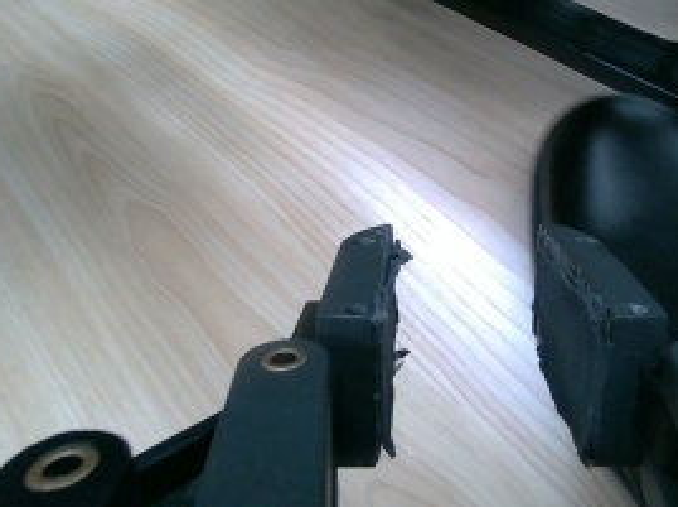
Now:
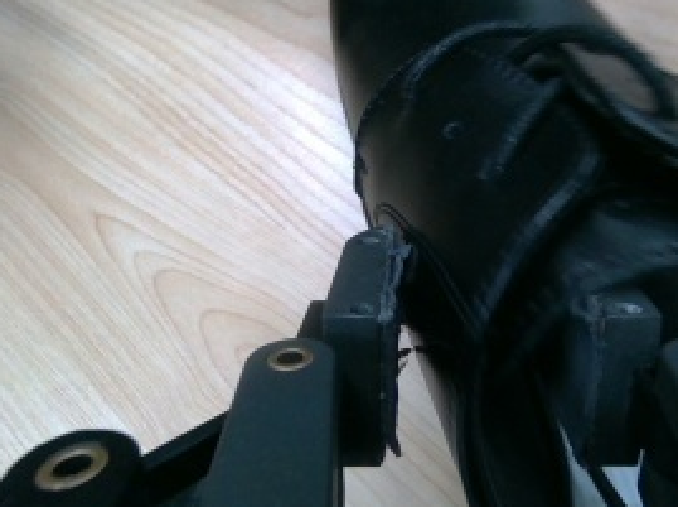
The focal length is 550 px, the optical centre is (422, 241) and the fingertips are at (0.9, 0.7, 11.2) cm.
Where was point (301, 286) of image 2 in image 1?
[477, 472]
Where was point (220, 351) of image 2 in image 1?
out of view
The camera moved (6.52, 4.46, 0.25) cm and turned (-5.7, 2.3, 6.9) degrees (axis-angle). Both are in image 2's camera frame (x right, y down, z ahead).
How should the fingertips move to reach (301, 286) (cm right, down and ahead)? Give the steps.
In image 1: (477, 472)
Lens distortion: small
Without the rotation = (477, 472) rotated by (5.7, -2.3, -6.9) degrees = (476, 403)
Parallax in x = 476 - 301 = 175 px
Pixels from centre = 476 - 422 = 54 px
Depth = (focal length · move right - pixels from centre · move ahead) / parallax = (550 · 6.52 - 54 · 0.25) / 175 = (3586 - 13.5) / 175 = 3572.5 / 175 = 20.4 cm
Right of the camera = (x - centre x) · depth / focal length = (301 - 422) · 20.4 / 550 = -4.5 cm
Down from the camera = (y - centre y) · depth / focal length = (286 - 241) · 20.4 / 550 = 1.7 cm
From the fingertips = (right, down, depth) - fingertips = (-4.5, 1.7, 20.4) - (0.9, 0.7, 11.2) = (-5.4, 1.0, 9.2) cm
Between the fingers? no
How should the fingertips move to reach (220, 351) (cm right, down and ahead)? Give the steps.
In image 1: out of view, so can't triangulate
Depth by eye ≈ 19.9 cm
Right of the camera = (x - centre x) · depth / focal length = (220 - 422) · 19.9 / 550 = -7.3 cm
Down from the camera = (y - centre y) · depth / focal length = (351 - 241) · 19.9 / 550 = 4.0 cm
From the fingertips = (right, down, depth) - fingertips = (-7.3, 4.0, 19.9) - (0.9, 0.7, 11.2) = (-8.2, 3.3, 8.7) cm
Between the fingers? no
